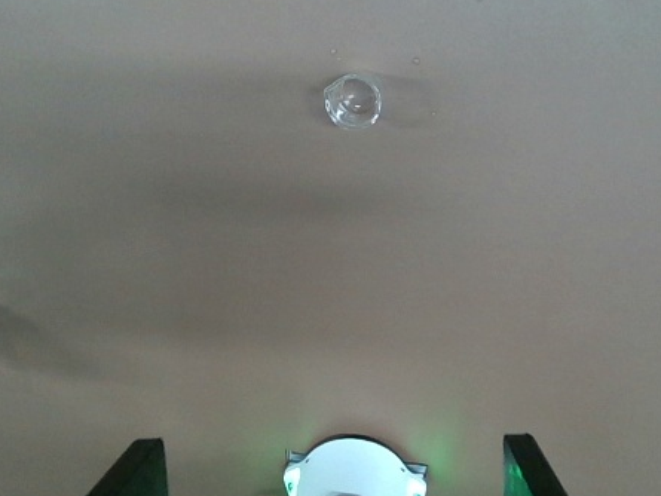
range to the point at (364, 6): 53 cm
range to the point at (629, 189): 57 cm
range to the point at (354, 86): 57 cm
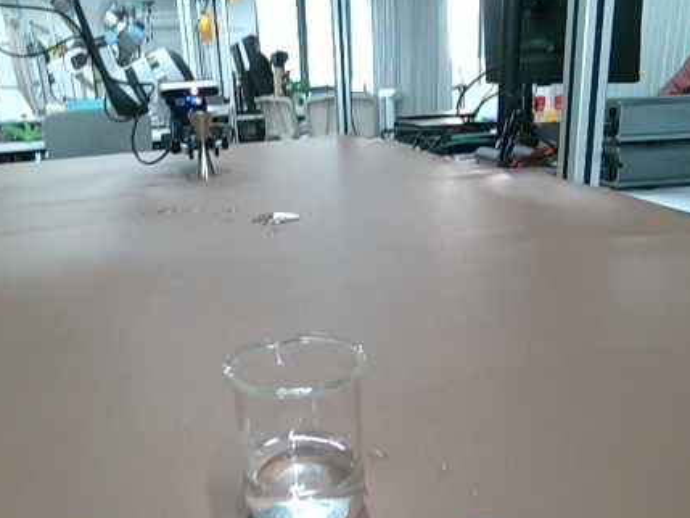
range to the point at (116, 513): 23 cm
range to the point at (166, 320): 43 cm
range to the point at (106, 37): 120 cm
